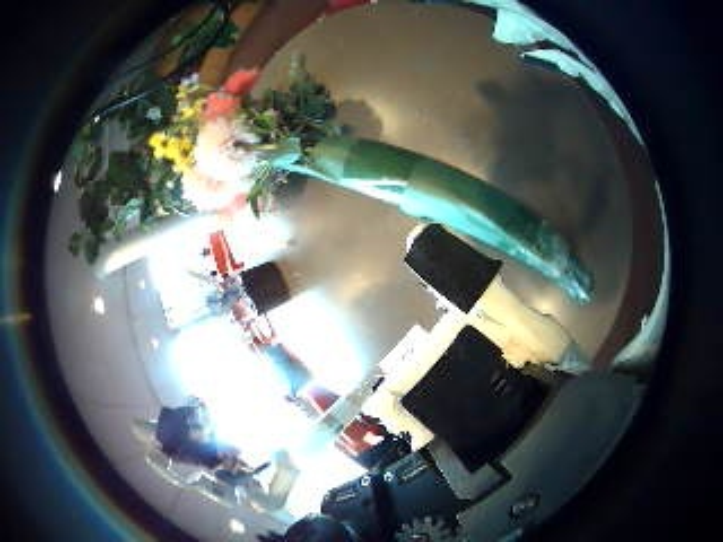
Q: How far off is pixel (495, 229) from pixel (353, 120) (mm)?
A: 176
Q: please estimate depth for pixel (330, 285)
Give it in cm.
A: 27.2
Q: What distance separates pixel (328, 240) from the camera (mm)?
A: 239
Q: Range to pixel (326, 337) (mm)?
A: 349
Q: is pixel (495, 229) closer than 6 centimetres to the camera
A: no
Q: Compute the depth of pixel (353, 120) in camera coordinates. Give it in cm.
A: 15.0
